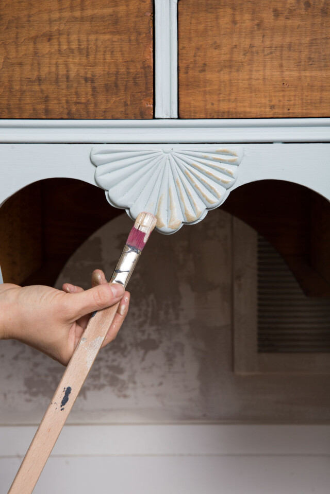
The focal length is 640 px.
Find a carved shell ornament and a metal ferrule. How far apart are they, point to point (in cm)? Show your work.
Carved shell ornament: at (167, 179), depth: about 67.6 cm
Metal ferrule: at (125, 265), depth: about 66.3 cm
Gap across the image: about 10.0 cm
Depth gap = 67.6 - 66.3 = 1.3 cm
Total distance = sqrt(gap across the image^2 + depth gap^2) = sqrt(10.0^2 + 1.3^2) = 10.1 cm
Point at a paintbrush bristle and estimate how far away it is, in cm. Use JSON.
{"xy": [141, 230], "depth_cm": 65.9}
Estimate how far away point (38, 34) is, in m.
0.662
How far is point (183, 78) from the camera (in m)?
0.666
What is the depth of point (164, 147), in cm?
67.5
